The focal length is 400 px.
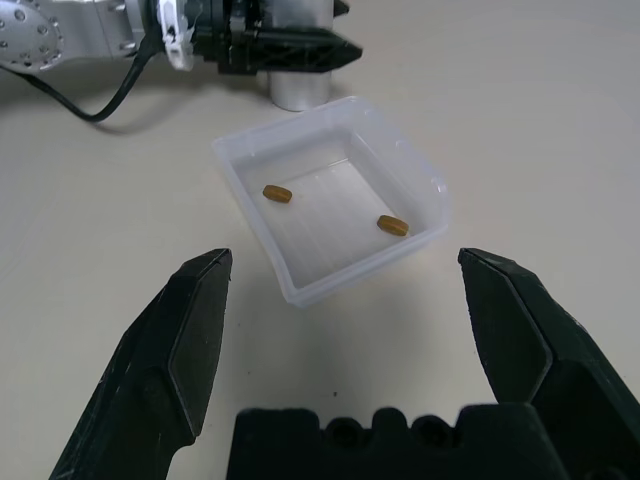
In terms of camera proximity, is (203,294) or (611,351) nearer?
(203,294)

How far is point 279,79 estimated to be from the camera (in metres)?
0.290

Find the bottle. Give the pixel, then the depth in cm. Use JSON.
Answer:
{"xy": [298, 89], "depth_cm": 29.1}

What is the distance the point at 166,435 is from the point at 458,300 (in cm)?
17.8

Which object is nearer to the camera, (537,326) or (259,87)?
(537,326)

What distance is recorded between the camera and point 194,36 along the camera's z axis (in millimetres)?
248

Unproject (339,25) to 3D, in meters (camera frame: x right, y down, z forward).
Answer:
(0.027, -0.218, 0.397)

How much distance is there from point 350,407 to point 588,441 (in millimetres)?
126

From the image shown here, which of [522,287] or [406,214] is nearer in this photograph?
[522,287]

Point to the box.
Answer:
(330, 195)

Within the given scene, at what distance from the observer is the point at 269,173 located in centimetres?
26.9

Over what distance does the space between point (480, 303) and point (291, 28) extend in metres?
0.218

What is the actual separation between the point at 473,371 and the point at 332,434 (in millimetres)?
157

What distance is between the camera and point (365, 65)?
1.148 ft

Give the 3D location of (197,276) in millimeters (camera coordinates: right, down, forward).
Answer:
(-29, 9, 99)

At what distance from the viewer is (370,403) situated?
18.6 cm

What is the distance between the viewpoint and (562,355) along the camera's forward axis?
75 millimetres

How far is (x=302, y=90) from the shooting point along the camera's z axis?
0.960 feet

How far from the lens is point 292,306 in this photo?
0.219m
